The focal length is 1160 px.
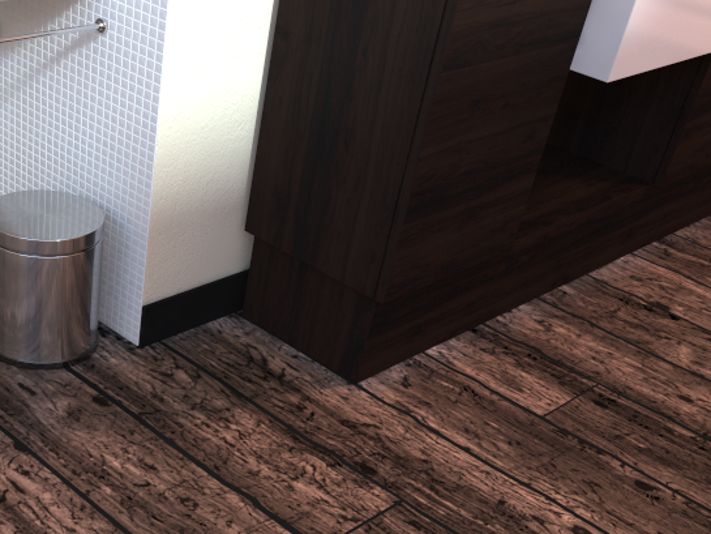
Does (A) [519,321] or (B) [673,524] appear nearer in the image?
(B) [673,524]

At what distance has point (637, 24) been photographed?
2.15 m

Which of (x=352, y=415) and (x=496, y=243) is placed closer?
(x=352, y=415)

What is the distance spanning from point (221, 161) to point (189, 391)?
43cm

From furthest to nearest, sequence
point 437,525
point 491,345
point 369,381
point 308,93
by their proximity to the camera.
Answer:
point 491,345, point 369,381, point 308,93, point 437,525

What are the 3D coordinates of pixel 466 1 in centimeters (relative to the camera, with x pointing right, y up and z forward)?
(17, 41, 186)

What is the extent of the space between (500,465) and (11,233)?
0.96 m

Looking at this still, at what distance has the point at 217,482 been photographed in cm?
191

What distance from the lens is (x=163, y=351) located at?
2.24 metres

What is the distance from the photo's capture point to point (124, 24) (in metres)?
1.98

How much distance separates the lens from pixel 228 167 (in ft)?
7.22

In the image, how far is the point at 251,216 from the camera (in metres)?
2.28

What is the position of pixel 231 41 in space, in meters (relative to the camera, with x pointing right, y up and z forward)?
(-0.22, 0.39, 2.05)

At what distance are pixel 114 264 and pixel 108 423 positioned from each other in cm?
35

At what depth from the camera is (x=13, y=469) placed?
1.85 metres

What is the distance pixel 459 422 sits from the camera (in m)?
2.19

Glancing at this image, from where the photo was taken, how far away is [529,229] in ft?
8.27

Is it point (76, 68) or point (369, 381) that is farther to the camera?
point (369, 381)

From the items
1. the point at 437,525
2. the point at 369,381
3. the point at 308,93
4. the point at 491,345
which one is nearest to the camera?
the point at 437,525

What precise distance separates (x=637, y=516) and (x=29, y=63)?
1386 millimetres

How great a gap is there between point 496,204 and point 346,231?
1.05 ft

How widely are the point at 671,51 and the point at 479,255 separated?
1.71ft

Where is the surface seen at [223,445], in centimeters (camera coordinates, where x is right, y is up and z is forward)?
(-23, -31, 200)
